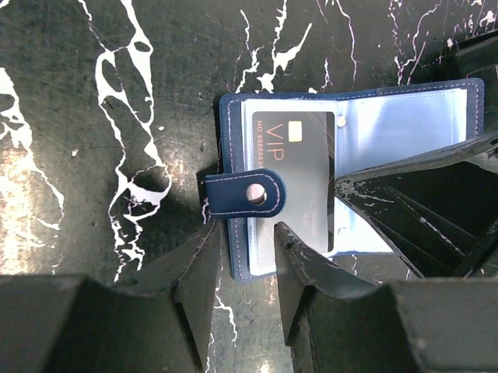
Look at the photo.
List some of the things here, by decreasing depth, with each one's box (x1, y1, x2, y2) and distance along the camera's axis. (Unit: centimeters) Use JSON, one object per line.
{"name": "grey VIP card", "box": [250, 112, 335, 268], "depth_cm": 16.8}
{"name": "blue leather card holder", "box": [205, 78, 484, 282], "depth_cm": 14.3}

